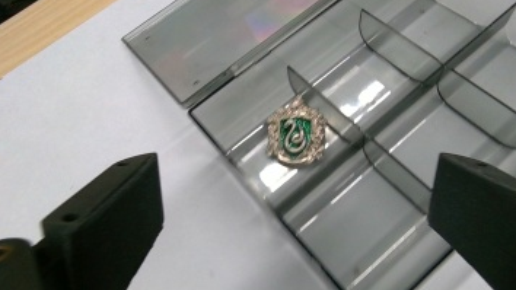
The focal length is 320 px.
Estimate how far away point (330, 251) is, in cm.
16.2
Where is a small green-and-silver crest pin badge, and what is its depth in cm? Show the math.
Position in the image: (296, 123)
Endpoints: (268, 131), (324, 131)
Span in the image = 324 - 268 = 56 px
Real span ≈ 3.3 cm
Distance from the camera = focal length · real span / span in the image = 320 · 3.3 / 56 = 18.9 cm
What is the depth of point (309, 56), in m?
0.212
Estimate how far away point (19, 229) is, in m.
0.192
